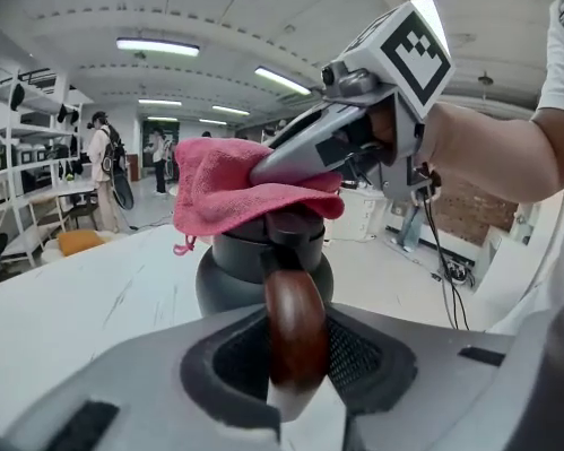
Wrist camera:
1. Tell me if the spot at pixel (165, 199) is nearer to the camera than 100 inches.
no
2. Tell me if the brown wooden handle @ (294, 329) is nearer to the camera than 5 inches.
yes
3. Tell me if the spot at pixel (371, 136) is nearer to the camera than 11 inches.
yes
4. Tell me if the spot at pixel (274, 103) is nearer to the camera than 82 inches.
no
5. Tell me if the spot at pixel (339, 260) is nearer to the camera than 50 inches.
no
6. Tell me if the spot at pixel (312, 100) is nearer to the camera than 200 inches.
yes
